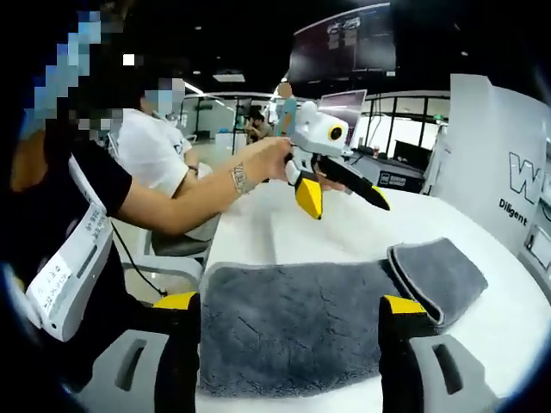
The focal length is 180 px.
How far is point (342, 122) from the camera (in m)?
0.242
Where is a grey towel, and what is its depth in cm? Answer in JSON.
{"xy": [435, 273], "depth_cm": 21.0}
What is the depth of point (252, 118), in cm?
303.2
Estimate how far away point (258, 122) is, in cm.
303.2
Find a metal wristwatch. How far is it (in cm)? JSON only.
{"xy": [244, 185], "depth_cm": 33.3}
